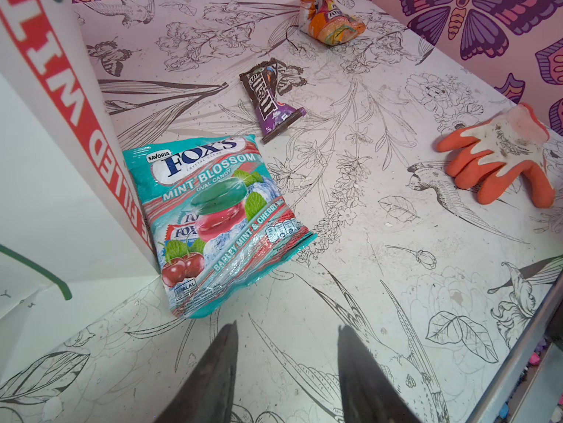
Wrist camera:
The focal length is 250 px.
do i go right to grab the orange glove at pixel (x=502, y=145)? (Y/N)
Y
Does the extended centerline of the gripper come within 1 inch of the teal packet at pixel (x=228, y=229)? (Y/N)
N
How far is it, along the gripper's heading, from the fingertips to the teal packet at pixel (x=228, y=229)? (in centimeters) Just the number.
11.1
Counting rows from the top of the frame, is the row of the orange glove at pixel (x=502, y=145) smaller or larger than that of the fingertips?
smaller
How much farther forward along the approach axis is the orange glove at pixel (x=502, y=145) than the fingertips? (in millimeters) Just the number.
285
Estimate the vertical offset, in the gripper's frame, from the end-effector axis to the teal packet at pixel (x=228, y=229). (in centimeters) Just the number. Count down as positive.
2.7
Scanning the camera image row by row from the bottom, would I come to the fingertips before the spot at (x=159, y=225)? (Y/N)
Y
